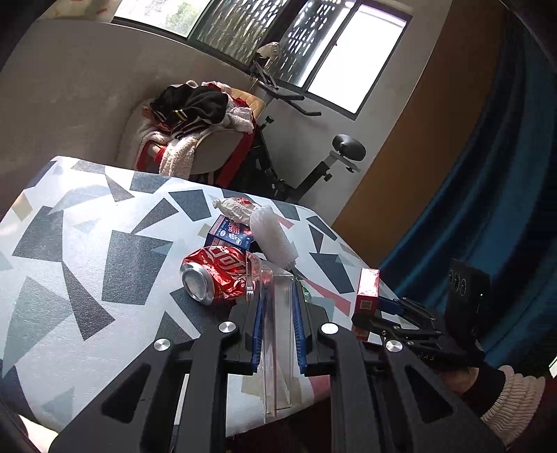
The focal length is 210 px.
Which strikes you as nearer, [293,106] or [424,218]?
[424,218]

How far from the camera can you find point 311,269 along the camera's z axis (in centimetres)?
49.3

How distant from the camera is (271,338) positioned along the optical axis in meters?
0.103

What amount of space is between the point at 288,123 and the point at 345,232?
0.984 m

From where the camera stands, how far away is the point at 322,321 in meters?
0.085

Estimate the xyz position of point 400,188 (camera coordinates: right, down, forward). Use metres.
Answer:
(0.492, -0.173, 0.743)

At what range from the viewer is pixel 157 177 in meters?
0.507

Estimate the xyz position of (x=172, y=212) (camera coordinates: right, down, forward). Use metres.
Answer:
(-0.225, -0.043, 0.424)

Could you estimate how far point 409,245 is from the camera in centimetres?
73.7

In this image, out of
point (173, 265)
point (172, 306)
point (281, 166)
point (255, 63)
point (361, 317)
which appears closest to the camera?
point (361, 317)

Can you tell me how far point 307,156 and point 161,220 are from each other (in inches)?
48.89

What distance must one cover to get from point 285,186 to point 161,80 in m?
1.007

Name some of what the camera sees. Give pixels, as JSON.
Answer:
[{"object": "white foam net sleeve", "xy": [273, 240]}, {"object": "thin clear plastic case", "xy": [276, 348]}, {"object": "table", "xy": [87, 261]}]

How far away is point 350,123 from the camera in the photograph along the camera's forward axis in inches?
49.44

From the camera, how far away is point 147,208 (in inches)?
15.35

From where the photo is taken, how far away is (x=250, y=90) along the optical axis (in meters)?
1.463

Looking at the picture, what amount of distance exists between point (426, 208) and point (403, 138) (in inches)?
11.47

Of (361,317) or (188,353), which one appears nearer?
(188,353)
